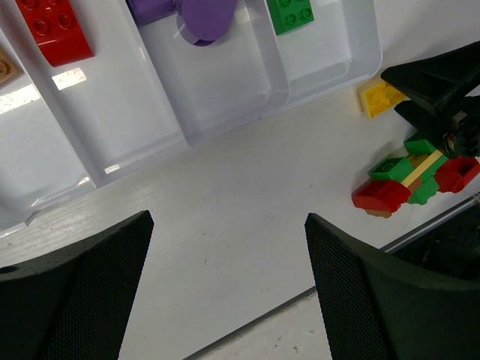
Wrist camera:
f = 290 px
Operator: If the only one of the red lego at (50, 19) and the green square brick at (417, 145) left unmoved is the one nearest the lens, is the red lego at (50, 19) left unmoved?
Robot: Yes.
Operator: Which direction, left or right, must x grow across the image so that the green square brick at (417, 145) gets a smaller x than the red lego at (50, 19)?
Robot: Left.
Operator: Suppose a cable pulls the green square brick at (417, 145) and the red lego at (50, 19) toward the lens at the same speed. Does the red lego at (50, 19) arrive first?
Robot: Yes.
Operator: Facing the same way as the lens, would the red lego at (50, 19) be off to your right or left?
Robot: Left.
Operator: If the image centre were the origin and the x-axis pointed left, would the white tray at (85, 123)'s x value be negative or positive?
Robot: Positive.
